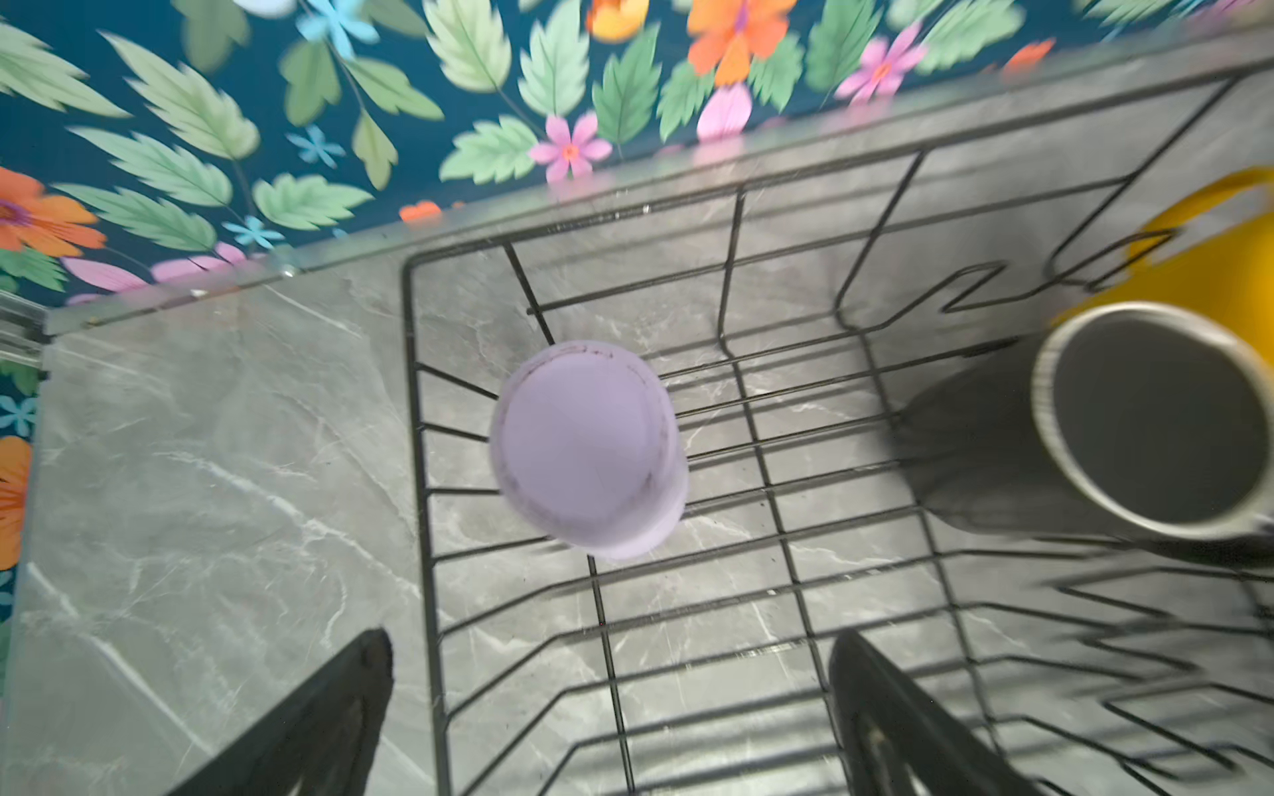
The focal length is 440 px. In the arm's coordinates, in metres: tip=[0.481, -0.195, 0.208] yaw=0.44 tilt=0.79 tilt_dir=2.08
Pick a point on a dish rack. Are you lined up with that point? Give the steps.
Dish rack: pixel (1117, 686)
Spot straight below the gripper: (628, 597)
Gap right in the image ≈ 0.263 m
Gap up in the image ≈ -0.043 m
Image right, in the arm's axes = (cos(yaw), sin(yaw)) = (cos(0.44), sin(0.44)) = (0.905, 0.426)
Image up, in the arm's axes = (-sin(yaw), cos(yaw)) = (-0.426, 0.905)
Move = gap right · image right + gap up · image up = 0.263 · (0.905, 0.426) + (-0.043) · (-0.426, 0.905) = (0.256, 0.073) m
Target = tip + move = (0.481, -0.195) + (0.256, 0.073) = (0.737, -0.122) m
Length of the move = √(0.256² + 0.073²) = 0.266 m
Lined up (within 0.02 m)? 0.266 ≥ 0.02, so no
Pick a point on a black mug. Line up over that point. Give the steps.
Black mug: pixel (1108, 426)
Spot straight below the gripper: (628, 597)
Gap right in the image ≈ 0.173 m
Gap up in the image ≈ 0.059 m
Image right, in the arm's axes = (cos(yaw), sin(yaw)) = (cos(0.44), sin(0.44)) = (0.905, 0.426)
Image up, in the arm's axes = (-sin(yaw), cos(yaw)) = (-0.426, 0.905)
Move = gap right · image right + gap up · image up = 0.173 · (0.905, 0.426) + 0.059 · (-0.426, 0.905) = (0.131, 0.127) m
Target = tip + move = (0.481, -0.195) + (0.131, 0.127) = (0.612, -0.068) m
Length of the move = √(0.131² + 0.127²) = 0.182 m
Lined up to begin with (within 0.02 m)? 0.182 ≥ 0.02, so no
